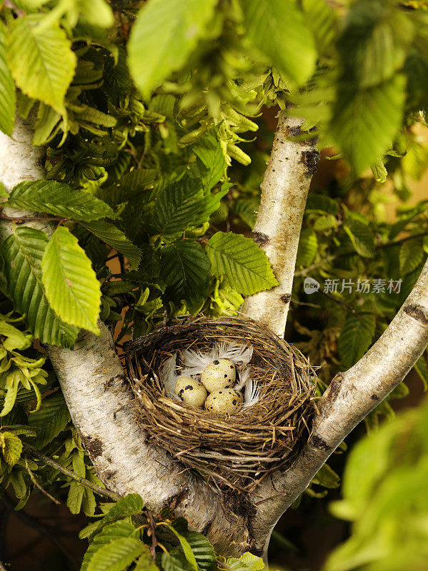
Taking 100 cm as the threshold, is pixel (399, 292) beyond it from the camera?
Nope.
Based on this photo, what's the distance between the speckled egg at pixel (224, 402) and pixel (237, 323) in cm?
6.4
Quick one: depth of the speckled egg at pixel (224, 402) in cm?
44.0
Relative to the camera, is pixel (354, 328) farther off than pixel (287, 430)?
Yep.
